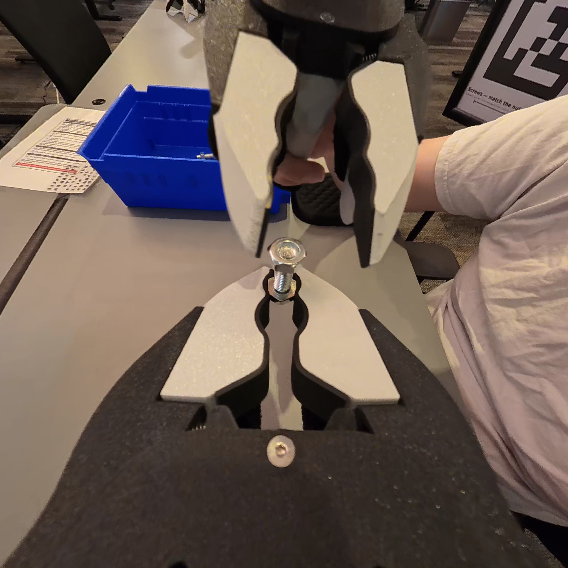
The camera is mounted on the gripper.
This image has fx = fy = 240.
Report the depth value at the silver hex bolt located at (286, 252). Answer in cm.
Roughly 9.1 cm.
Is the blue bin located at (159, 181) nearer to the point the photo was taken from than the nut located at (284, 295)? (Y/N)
N
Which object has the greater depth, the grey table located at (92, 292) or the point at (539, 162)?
The grey table located at (92, 292), it's more distant.
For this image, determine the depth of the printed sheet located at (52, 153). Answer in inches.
Roughly 18.6 in from the viewpoint.
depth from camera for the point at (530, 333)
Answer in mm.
The point at (530, 333) sits about 254 mm away.
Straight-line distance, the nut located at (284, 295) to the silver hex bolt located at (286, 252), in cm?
Somewhere around 2.5 cm.
